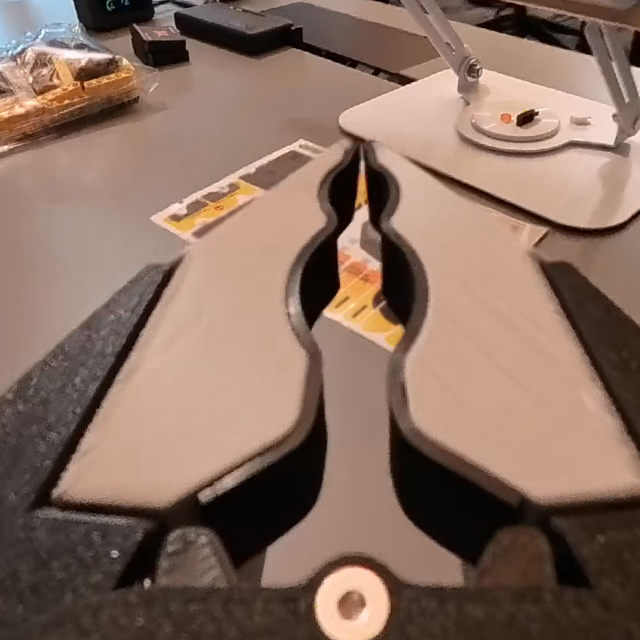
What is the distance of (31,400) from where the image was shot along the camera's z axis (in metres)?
0.081

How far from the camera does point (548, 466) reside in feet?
0.228

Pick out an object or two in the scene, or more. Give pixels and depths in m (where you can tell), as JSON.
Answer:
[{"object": "book stand", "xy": [523, 157], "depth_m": 0.396}, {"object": "yellow sticker sheet", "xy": [223, 199]}]

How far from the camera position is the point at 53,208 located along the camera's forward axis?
0.390m

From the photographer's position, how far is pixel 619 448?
71mm

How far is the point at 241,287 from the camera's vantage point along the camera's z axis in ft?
0.307

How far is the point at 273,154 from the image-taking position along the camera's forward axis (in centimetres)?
42.6

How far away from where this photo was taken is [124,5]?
65.2 cm

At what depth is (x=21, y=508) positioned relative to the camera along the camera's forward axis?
0.071 metres

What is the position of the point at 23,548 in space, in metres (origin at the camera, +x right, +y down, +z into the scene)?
(-0.028, 0.020, 0.068)
